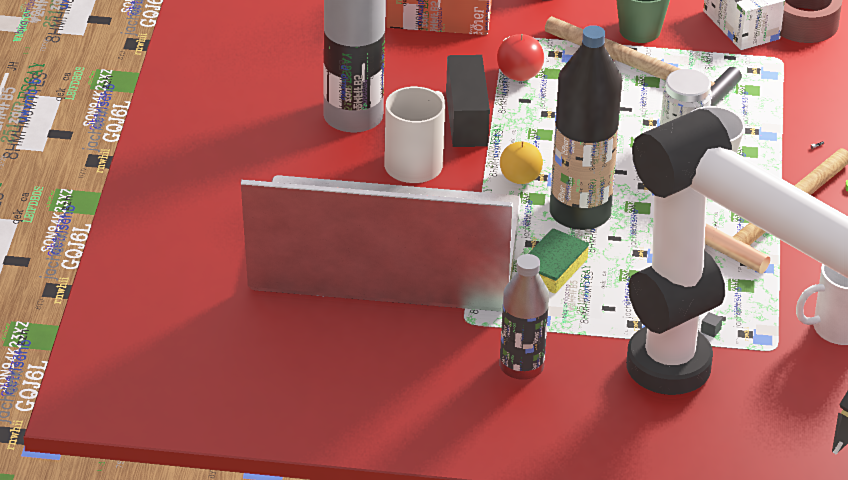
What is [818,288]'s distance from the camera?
394.1 cm

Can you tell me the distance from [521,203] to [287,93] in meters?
0.422

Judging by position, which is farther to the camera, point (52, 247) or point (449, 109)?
point (52, 247)

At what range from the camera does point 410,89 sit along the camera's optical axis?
4.218m

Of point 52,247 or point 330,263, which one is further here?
point 52,247

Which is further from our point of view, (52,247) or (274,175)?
(52,247)

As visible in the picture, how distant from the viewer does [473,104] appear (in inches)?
167.75

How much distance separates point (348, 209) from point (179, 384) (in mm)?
321

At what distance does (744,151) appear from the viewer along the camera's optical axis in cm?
429.9

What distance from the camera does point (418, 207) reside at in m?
3.857

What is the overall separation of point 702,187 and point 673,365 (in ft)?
0.994

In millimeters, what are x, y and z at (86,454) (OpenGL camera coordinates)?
(-436, -277, -3815)

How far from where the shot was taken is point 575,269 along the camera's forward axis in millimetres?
4075

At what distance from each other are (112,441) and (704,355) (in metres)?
0.786

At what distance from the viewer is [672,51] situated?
448.3 cm

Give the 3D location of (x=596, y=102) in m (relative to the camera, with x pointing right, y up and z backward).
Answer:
(0.234, 0.187, -4.009)

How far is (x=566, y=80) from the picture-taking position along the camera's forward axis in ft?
13.176
